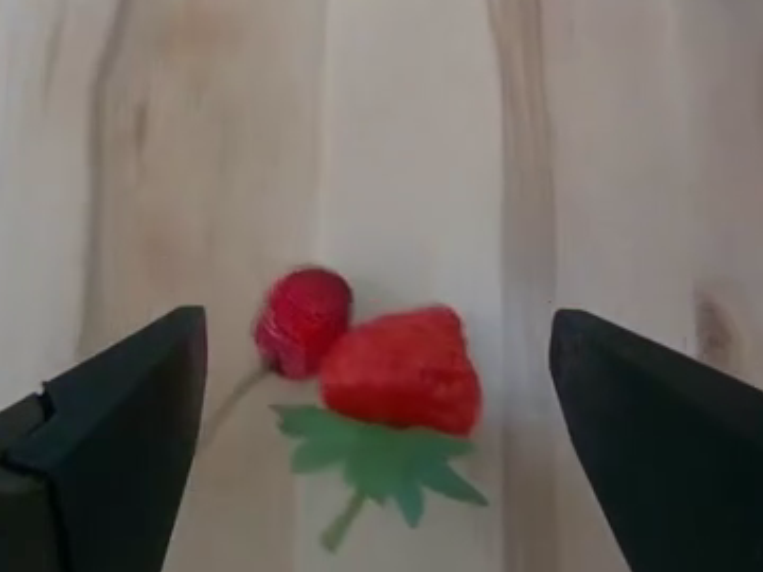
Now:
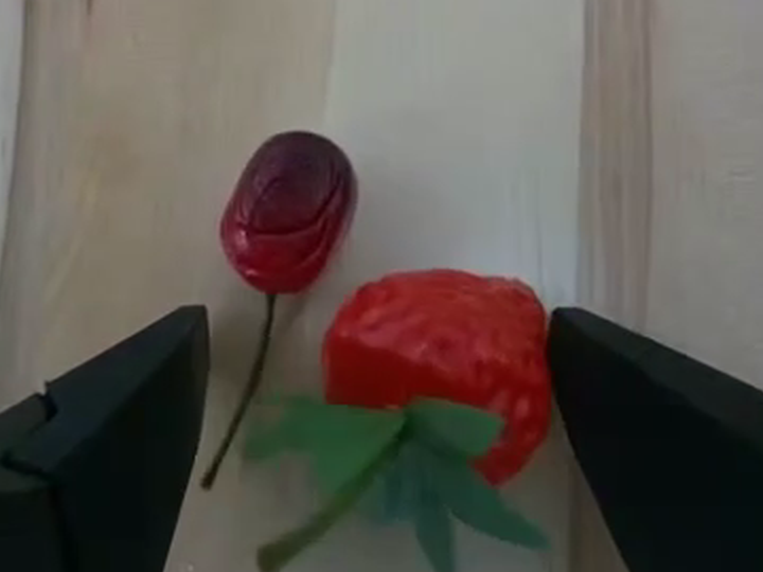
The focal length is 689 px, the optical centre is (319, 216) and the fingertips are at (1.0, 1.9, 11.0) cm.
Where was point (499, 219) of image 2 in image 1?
[443, 290]
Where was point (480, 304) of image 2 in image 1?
[427, 333]
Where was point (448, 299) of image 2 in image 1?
[406, 333]
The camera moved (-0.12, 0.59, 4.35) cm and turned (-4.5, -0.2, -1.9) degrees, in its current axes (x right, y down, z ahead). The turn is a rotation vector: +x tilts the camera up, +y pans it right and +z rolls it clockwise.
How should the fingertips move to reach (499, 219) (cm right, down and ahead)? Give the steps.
In image 1: (443, 290)
Lens distortion: small
Corrected for the turn = (443, 290) rotated by (4.5, 0.2, 1.9) degrees = (443, 240)
Parallax in x = 443 - 499 = -56 px
Pixels from centre = 443 - 319 = 124 px
Depth = (focal length * move right - pixels from centre * move ahead) / parallax = (689 * (-0.12) - 124 * 4.35) / (-56) = (-82.68 - 539.4) / (-56) = -622.08 / (-56) = 11.1 cm
Right of the camera = (x - centre x) * depth / focal length = (499 - 319) * 11.1 / 689 = 2.9 cm
Down from the camera = (y - centre y) * depth / focal length = (219 - 216) * 11.1 / 689 = 0.0 cm
From the fingertips = (right, down, depth) - fingertips = (2.9, 0.0, 11.1) - (1.0, 1.9, 11.0) = (1.9, -1.9, 0.1) cm
Between the fingers? maybe
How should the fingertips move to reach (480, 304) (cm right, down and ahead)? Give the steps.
In image 1: (427, 333)
Lens distortion: small
Corrected for the turn = (427, 333) rotated by (4.5, 0.2, 1.9) degrees = (425, 282)
Parallax in x = 425 - 480 = -55 px
Pixels from centre = 425 - 319 = 106 px
Depth = (focal length * move right - pixels from centre * move ahead) / parallax = (689 * (-0.12) - 106 * 4.35) / (-55) = (-82.68 - 461.1) / (-55) = -543.78 / (-55) = 9.9 cm
Right of the camera = (x - centre x) * depth / focal length = (480 - 319) * 9.9 / 689 = 2.3 cm
Down from the camera = (y - centre y) * depth / focal length = (304 - 216) * 9.9 / 689 = 1.3 cm
From the fingertips = (right, down, depth) - fingertips = (2.3, 1.3, 9.9) - (1.0, 1.9, 11.0) = (1.3, -0.6, -1.1) cm
Between the fingers? yes
